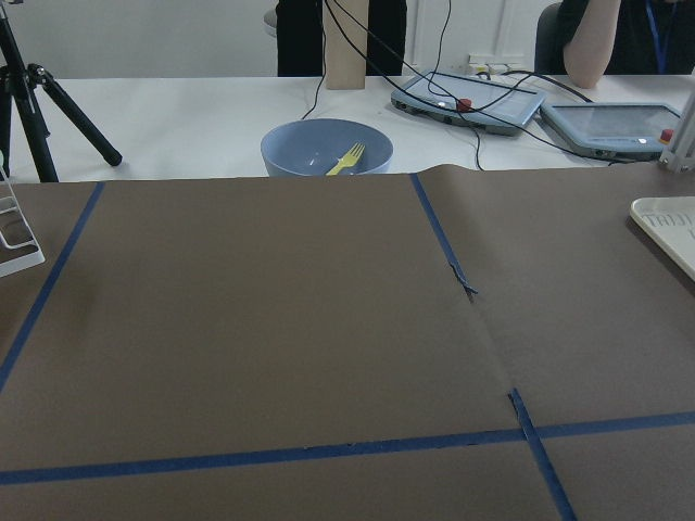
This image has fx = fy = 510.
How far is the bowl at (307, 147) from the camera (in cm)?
76.1
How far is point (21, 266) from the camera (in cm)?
49.0
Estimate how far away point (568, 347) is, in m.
0.44
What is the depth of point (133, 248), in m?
0.53
